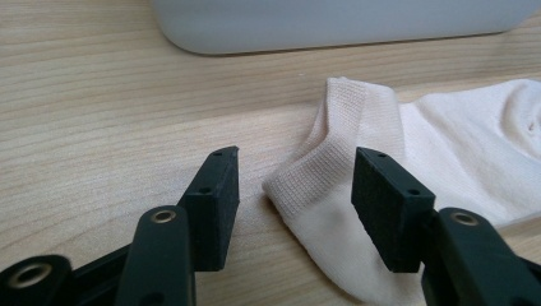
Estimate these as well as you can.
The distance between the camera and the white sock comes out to 16 centimeters.
